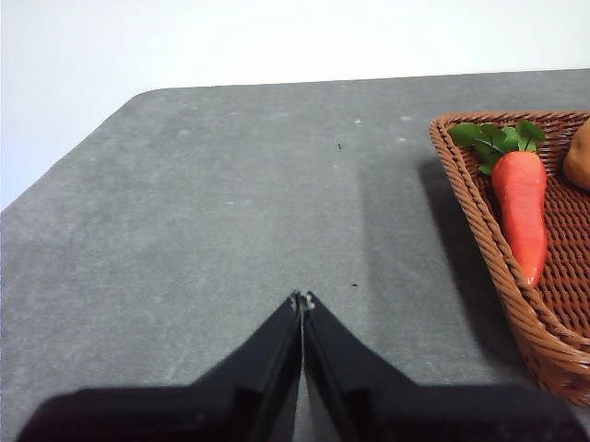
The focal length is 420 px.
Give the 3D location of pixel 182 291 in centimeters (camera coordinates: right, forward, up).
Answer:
(-8.6, 30.4, -5.1)

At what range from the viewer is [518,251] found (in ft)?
0.925

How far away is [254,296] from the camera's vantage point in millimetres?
297

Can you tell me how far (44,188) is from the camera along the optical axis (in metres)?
0.447

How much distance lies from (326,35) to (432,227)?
1.528 feet

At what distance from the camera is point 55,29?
0.690 meters

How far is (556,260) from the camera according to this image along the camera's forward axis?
0.300 meters

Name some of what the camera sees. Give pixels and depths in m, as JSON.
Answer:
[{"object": "brown wicker basket", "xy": [479, 222], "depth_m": 0.263}]

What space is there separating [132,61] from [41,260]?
0.488m

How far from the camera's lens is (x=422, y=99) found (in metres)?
0.629

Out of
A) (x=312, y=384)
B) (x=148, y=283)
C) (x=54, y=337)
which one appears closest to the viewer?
(x=312, y=384)

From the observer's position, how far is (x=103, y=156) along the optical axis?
51.0 cm

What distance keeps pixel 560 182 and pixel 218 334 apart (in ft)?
1.088

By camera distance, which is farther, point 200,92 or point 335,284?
point 200,92

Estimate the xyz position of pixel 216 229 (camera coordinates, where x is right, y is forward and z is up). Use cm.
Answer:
(-7.6, 36.8, -0.7)

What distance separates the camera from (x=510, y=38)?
69.8 centimetres

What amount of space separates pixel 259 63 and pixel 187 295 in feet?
1.731

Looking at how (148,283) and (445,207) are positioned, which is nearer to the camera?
(148,283)
